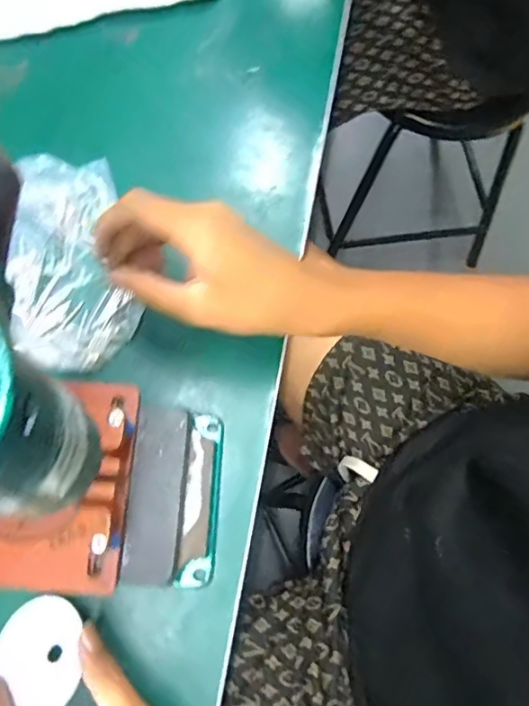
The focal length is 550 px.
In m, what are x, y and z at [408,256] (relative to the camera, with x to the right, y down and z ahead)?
(0.328, -0.220, 1.283)

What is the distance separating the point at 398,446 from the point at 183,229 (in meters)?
0.34

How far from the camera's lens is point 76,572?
0.942ft

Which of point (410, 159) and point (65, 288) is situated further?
point (410, 159)

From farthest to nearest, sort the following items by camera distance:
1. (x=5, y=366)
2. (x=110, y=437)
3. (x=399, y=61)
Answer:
(x=399, y=61) > (x=110, y=437) > (x=5, y=366)

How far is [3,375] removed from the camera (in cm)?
11.8

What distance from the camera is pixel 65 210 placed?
41.5 cm

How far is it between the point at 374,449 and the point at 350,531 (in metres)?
0.09

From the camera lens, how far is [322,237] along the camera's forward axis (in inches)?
42.71

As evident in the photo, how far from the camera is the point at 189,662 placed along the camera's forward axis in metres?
0.35

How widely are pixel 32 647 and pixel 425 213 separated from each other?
1.45 meters

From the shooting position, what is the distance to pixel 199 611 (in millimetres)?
356

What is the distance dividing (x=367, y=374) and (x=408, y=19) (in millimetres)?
510

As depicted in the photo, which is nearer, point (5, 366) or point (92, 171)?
point (5, 366)

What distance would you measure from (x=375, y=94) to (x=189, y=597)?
71.3cm

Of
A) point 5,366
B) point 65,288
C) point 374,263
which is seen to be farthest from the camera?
point 374,263

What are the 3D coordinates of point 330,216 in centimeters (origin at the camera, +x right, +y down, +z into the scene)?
(12.6, -26.3, 107.1)

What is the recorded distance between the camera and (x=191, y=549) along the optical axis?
13.26 inches

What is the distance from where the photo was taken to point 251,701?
0.48m

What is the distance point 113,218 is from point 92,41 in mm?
264

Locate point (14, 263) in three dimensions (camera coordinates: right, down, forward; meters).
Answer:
(-0.184, -0.066, 0.397)

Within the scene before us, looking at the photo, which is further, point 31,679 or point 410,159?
point 410,159

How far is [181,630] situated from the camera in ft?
1.16
